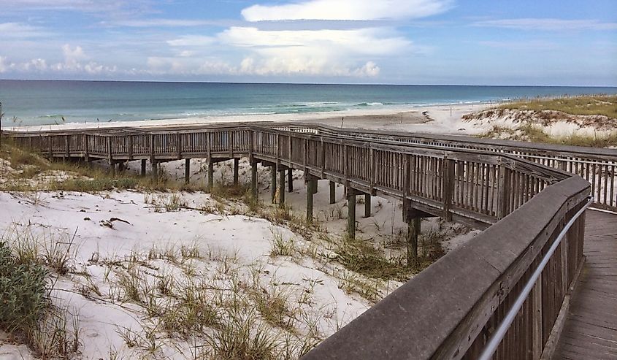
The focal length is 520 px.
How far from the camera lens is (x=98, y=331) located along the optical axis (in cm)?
461

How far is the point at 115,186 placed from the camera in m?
13.1

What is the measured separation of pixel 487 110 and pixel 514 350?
116 ft

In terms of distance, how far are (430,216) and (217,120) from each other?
44985 mm

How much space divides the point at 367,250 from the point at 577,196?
6.46 meters

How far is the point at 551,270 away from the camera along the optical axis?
148 inches

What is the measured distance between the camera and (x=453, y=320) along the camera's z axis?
157 centimetres

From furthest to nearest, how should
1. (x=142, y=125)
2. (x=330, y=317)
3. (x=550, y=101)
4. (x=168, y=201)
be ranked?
(x=142, y=125)
(x=550, y=101)
(x=168, y=201)
(x=330, y=317)

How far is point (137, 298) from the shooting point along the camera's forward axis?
545 centimetres

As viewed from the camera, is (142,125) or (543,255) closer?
(543,255)

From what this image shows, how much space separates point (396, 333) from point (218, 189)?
53.1 feet

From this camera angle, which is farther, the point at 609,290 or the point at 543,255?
the point at 609,290

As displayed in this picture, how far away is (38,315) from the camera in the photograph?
4.42 metres

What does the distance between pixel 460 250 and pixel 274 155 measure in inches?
645

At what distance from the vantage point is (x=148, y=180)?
16.1 metres

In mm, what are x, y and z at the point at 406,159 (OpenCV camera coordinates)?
(1966, -411, 10492)

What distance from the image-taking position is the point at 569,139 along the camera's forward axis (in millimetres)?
21078

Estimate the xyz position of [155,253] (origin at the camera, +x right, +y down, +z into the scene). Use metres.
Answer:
(-2.16, 1.04, 7.41)

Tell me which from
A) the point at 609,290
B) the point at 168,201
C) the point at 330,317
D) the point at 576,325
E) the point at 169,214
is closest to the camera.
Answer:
the point at 576,325

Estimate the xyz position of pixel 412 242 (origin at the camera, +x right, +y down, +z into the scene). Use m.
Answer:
(2.14, 1.28, 10.77)

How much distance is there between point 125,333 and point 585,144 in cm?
1874

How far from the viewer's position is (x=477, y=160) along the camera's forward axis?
8648 millimetres

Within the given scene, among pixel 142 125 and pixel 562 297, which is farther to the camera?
pixel 142 125
